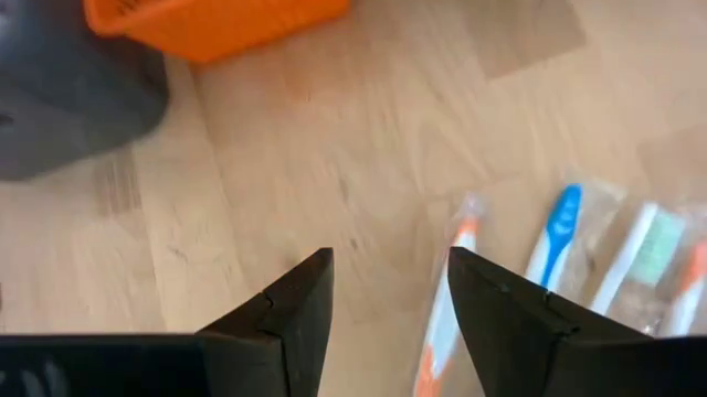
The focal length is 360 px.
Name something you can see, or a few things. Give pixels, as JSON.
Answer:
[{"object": "wrapped orange-tipped toothbrush", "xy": [444, 298]}]

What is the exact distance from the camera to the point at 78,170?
19.5cm

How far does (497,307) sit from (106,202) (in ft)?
0.653

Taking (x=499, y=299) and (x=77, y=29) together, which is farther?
(x=77, y=29)

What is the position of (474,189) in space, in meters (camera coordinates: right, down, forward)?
(0.052, -0.005, 0.154)

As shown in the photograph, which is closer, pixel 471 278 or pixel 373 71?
pixel 471 278

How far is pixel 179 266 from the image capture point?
173mm

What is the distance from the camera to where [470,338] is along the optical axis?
90 mm

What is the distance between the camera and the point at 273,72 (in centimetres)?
18.2

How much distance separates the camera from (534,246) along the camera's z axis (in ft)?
0.477

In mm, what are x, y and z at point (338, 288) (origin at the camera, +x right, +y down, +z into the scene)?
(-7, 39, 158)

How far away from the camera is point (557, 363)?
5.7cm

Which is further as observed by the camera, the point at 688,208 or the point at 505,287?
the point at 688,208

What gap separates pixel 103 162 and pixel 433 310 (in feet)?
0.618

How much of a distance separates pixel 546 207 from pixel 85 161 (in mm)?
235

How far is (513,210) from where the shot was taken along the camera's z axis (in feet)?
0.490

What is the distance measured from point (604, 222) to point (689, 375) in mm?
124

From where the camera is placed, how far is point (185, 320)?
168 mm
